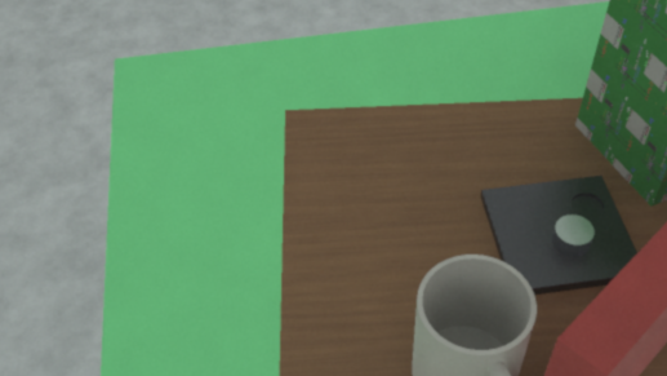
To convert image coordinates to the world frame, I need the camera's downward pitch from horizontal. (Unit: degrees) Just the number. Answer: 49
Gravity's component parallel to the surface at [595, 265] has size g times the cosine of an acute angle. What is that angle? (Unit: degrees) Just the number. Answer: 90
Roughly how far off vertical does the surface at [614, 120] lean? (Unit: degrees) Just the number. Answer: 0
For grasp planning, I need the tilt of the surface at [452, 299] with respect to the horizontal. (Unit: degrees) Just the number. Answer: 90
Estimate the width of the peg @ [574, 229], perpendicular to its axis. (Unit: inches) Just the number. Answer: 1.1
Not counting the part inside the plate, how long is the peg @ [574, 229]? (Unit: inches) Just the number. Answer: 0.5
